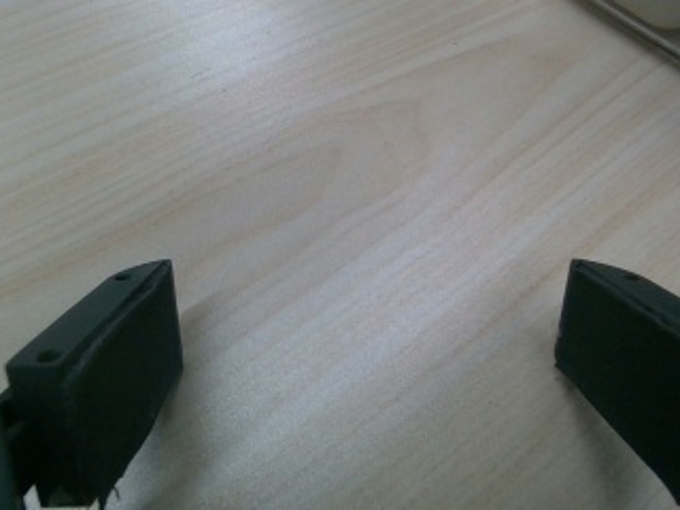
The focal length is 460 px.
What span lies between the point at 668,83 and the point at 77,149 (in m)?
0.184

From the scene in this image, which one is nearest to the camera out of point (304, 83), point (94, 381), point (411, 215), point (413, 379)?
point (94, 381)

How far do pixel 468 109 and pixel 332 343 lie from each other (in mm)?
85

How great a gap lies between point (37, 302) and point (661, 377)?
128 millimetres

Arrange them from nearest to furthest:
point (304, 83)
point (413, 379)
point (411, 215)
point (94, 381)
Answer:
point (94, 381) < point (413, 379) < point (411, 215) < point (304, 83)

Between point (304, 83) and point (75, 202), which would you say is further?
point (304, 83)

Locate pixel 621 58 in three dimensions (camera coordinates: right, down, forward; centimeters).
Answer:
(9.3, -6.5, 15.5)

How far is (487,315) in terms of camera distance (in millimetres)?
112

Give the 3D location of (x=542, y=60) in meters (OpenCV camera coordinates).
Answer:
(0.067, -0.064, 0.154)

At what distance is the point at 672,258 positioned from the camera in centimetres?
12.0

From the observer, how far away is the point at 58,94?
14.2 centimetres

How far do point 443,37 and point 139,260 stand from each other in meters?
0.123

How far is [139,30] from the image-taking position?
6.17 inches

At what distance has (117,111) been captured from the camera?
5.48 inches

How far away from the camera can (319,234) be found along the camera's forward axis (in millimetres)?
121

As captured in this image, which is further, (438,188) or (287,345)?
(438,188)

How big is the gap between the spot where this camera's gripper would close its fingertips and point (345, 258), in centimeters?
0.9

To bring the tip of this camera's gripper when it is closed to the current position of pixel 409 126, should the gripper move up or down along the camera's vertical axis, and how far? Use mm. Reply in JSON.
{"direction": "up", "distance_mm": 46}

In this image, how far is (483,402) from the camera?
102 mm

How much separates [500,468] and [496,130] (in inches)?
3.67

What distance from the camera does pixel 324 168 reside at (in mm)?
131

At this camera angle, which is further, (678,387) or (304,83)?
(304,83)

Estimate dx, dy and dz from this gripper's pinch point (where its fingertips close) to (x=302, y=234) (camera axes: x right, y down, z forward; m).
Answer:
(-0.015, -0.013, 0.007)

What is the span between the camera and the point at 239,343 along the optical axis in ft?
0.349

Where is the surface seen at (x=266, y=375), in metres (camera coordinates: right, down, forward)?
(-0.017, 0.027, 0.103)

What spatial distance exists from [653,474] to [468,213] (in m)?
0.070

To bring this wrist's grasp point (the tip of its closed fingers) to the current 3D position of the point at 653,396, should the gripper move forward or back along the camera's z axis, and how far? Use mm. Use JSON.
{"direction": "back", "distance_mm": 42}
